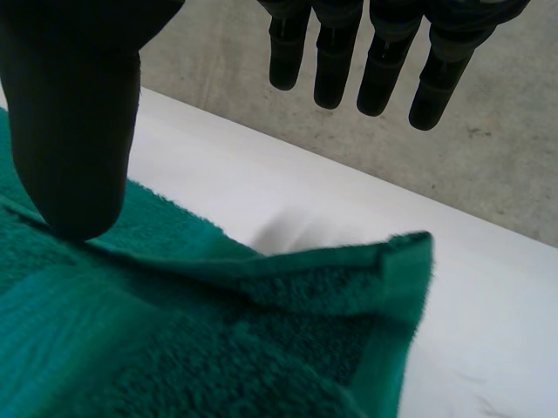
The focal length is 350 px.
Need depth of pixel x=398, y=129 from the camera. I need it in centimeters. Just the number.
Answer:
49.1
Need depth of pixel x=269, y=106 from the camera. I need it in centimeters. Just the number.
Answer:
54.7
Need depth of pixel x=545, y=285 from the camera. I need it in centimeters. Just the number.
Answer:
31.3
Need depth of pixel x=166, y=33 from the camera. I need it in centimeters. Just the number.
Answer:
57.1
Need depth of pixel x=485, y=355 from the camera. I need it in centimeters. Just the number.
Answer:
18.8
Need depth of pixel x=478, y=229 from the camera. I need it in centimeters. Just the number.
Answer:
41.8
